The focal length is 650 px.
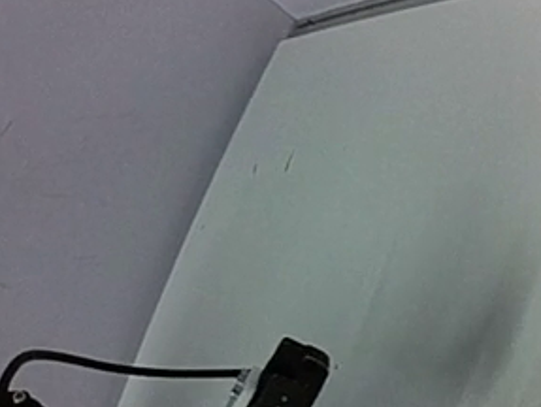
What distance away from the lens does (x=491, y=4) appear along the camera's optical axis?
555 millimetres

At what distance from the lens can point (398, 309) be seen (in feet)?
1.536

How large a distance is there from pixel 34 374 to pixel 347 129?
0.451m

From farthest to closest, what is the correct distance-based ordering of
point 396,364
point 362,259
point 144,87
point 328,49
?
point 144,87 > point 328,49 > point 362,259 > point 396,364

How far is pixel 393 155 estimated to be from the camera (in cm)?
55.8

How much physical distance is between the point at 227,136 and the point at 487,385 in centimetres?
56.0

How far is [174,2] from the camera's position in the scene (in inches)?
32.04

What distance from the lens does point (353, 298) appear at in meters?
0.514

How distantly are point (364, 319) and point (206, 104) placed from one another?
44.4 cm

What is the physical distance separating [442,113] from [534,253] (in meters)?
0.178

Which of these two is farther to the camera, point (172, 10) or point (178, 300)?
point (172, 10)

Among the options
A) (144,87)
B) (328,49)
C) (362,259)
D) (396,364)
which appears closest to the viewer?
(396,364)

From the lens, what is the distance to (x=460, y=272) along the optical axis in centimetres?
43.9

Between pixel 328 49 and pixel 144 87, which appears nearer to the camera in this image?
pixel 328 49

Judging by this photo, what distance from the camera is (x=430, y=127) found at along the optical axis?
1.763ft

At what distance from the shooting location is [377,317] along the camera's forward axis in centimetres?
48.2

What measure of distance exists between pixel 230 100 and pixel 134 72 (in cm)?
14.0

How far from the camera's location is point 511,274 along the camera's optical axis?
1.327ft

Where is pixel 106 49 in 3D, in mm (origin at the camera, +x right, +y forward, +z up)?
(-202, 767, 187)

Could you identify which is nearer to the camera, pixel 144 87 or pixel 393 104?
pixel 393 104

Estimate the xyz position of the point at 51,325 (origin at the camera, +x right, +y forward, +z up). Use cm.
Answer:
(-26.0, 73.0, -13.5)

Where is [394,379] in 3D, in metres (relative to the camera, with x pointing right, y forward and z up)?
(0.086, 0.440, -0.124)

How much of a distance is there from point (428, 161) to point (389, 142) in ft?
0.202
